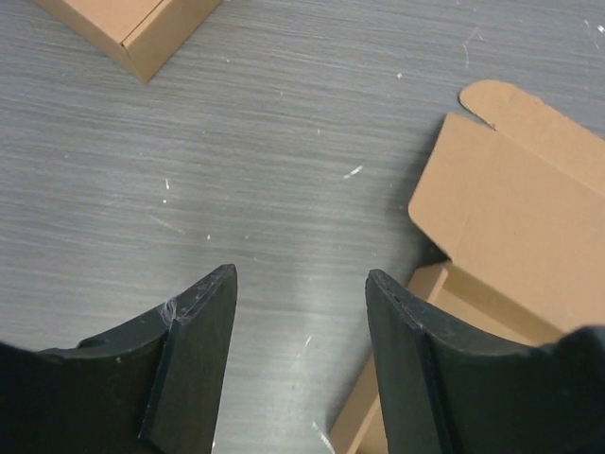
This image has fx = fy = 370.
1. What depth would a depth sensor at the camera report for the box located at column 139, row 33, in m? Answer in JSON.
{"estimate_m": 0.316}
2. The box located at column 139, row 33 - right of the hand or not? Answer in JSON.
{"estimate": false}
